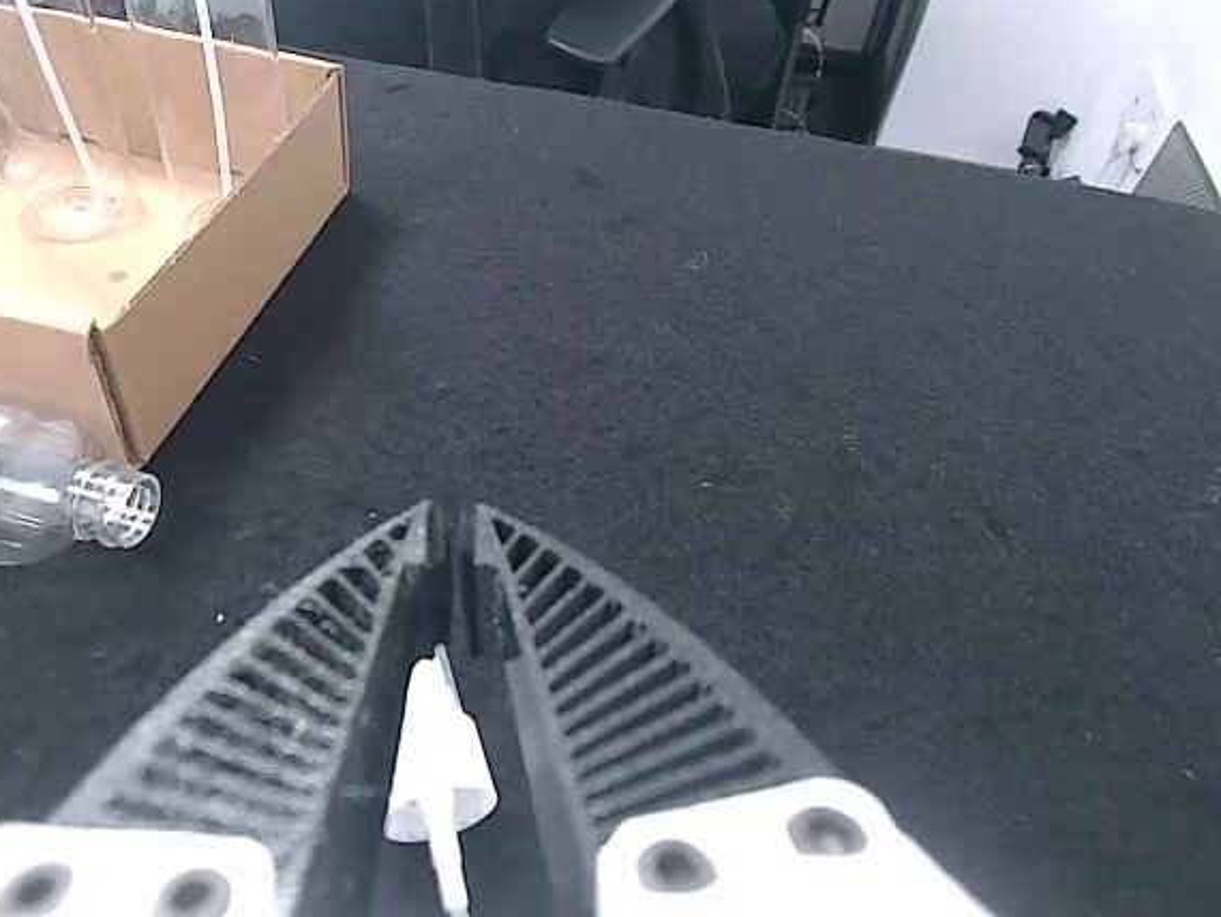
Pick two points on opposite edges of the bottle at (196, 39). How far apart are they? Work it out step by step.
Actual size ≈ 3.9 cm
Opposite edges: (141, 48), (272, 28)
Apparent size = √((272 − 141)² + (48 − 28)²) = 133 px
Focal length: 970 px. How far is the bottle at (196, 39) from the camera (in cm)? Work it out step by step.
Depth = focal length × actual size ÷ apparent size = 970 × 3.9 ÷ 133 = 28.4 cm
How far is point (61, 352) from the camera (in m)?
0.218
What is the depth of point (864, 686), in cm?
21.9
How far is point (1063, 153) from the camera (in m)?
1.464
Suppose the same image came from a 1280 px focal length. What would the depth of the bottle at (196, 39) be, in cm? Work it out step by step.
Depth = focal length × actual size ÷ apparent size = 1280 × 3.9 ÷ 133 = 37.5 cm
